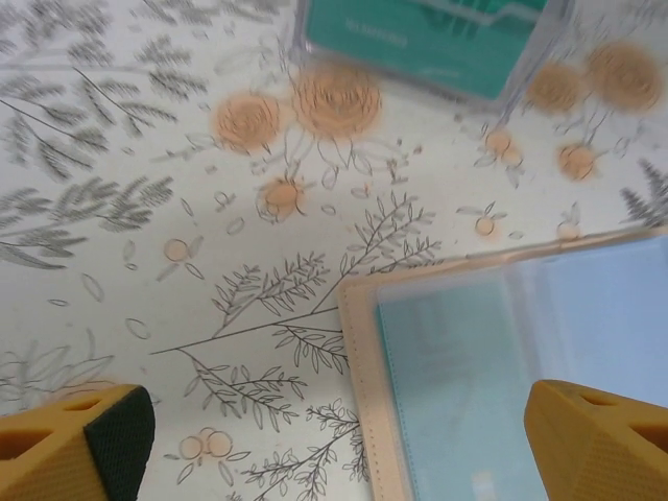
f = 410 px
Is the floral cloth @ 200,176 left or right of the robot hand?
Left.
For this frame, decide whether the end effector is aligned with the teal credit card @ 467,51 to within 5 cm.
No.
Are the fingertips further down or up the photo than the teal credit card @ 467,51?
Down.
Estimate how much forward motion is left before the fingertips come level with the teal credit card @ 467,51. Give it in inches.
4.9 in.
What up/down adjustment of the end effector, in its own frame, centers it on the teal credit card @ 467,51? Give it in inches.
Up: 2.9 in.
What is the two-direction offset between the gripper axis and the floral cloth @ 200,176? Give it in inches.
Left: 2.3 in; up: 1.0 in.
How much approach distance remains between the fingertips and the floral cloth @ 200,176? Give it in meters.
0.102 m.
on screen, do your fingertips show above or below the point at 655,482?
Above.
